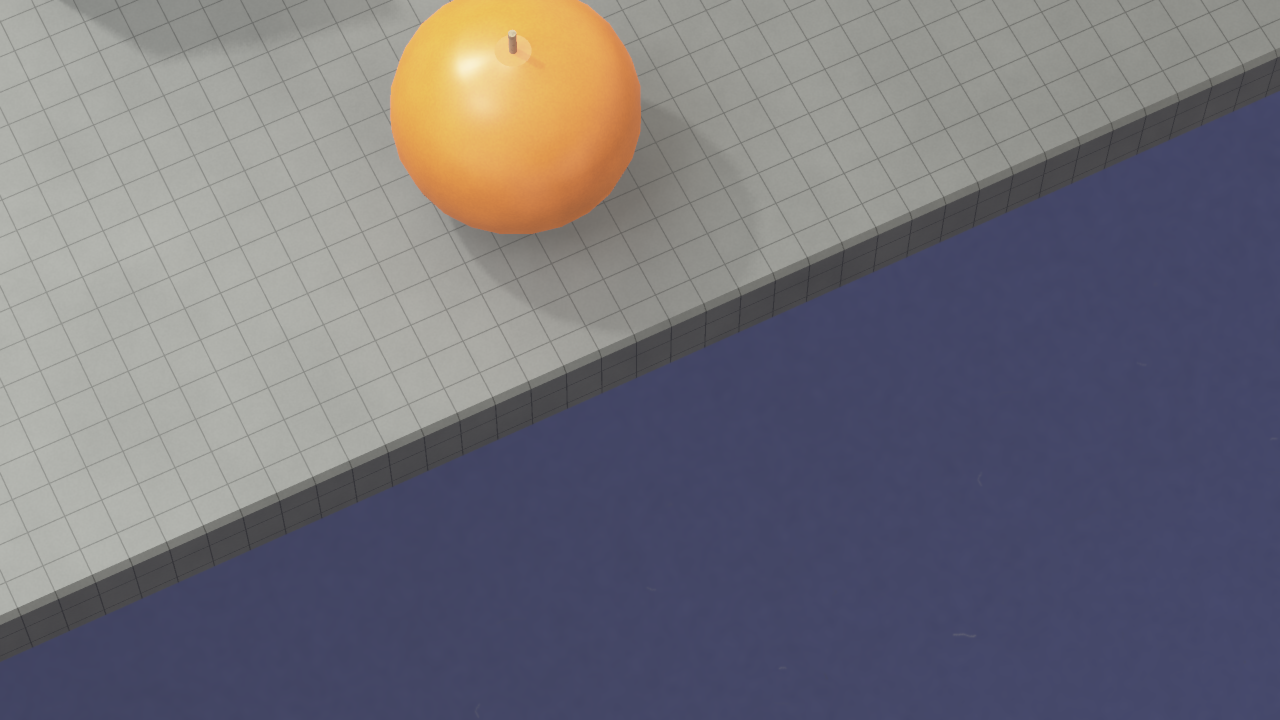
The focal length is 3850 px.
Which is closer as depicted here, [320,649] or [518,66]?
[518,66]

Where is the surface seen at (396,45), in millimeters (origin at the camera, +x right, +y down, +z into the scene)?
(-79, -102, 1242)

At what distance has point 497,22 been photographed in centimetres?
116.4

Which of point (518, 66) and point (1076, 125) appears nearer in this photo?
point (518, 66)

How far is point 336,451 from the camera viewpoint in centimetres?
118.0

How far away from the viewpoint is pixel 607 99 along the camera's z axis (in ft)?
3.823

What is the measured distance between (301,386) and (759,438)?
2.800 ft

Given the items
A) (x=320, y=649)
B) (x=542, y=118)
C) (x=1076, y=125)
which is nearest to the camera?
(x=542, y=118)

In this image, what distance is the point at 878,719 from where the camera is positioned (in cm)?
195.8

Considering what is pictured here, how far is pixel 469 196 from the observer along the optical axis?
116.8 centimetres

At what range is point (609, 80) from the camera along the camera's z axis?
1.167 meters

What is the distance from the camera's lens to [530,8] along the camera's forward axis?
116.8 centimetres

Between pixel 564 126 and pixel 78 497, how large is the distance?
0.187 meters

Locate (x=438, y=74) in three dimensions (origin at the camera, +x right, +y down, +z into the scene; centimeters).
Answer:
(-6.1, -8.6, 116.2)

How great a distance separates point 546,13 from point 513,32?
0.022m

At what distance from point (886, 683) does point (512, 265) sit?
0.800m

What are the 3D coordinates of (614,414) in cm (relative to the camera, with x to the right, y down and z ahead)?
(-1.3, 2.9, 203.1)

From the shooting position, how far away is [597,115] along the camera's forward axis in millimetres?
1163

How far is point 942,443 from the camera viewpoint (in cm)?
202.5

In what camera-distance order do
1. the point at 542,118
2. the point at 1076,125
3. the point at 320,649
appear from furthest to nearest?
the point at 320,649 → the point at 1076,125 → the point at 542,118

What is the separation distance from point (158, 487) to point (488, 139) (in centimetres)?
14.7

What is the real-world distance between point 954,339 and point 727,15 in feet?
2.696
